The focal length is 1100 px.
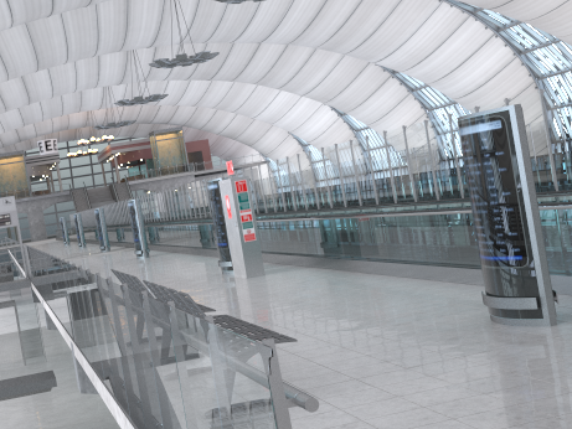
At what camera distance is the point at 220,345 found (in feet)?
13.2

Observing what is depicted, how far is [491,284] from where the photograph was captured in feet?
32.3

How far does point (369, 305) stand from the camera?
41.9ft

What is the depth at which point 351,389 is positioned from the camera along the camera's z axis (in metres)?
7.93

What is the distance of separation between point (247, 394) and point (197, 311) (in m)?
4.04

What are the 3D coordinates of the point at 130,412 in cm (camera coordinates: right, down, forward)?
(-112, 143, 793)

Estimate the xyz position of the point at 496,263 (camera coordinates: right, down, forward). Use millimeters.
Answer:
(1841, 427, 9692)

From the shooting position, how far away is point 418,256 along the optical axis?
49.1 feet

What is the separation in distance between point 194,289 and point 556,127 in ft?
25.1

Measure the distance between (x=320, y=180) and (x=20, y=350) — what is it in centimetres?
3985

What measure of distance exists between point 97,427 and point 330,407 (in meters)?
28.2

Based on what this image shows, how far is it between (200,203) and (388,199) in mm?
18734

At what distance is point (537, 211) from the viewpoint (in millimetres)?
9287

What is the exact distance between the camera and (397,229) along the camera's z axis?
15.6 meters

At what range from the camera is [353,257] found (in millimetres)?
17751

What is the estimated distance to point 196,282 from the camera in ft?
68.3

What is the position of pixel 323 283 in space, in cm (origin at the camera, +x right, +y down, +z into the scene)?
(55, 102, 1643)

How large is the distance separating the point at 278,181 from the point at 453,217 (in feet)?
46.1
